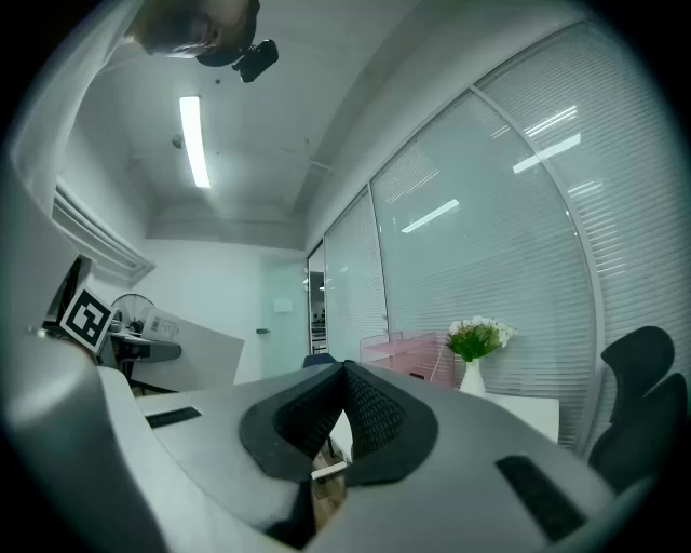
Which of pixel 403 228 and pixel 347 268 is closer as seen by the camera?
pixel 403 228

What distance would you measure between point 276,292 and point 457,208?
8.996ft

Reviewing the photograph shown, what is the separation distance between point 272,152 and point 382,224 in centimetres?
215.9

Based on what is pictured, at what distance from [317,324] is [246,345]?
1253 mm

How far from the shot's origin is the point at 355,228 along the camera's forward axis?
1.624 meters

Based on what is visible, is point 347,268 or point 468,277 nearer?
point 468,277

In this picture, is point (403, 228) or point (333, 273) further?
point (333, 273)

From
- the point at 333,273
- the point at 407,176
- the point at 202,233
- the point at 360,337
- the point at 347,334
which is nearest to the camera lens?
the point at 407,176

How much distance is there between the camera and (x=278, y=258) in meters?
2.894

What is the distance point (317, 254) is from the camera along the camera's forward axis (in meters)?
2.854

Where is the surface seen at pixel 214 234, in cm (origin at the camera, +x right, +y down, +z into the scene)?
(-238.5, -75.5, 244.2)

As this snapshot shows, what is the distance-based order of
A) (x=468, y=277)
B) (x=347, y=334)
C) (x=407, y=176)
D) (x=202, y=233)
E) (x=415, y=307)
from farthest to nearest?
1. (x=202, y=233)
2. (x=347, y=334)
3. (x=407, y=176)
4. (x=415, y=307)
5. (x=468, y=277)

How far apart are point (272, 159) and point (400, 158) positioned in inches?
81.54

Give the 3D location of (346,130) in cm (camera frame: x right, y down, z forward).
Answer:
(0.5, -210.9, 187.9)

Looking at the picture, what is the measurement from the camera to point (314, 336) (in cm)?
278.6

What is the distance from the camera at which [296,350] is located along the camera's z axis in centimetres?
257.8

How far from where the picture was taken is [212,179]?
2.114 m

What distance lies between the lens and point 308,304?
2.917 metres

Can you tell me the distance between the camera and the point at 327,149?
2.162 m

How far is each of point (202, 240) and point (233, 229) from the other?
23.93 inches

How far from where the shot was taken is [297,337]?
2652 millimetres

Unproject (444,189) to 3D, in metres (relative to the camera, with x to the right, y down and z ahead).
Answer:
(0.563, -0.497, 0.782)

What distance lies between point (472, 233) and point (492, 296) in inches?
12.07
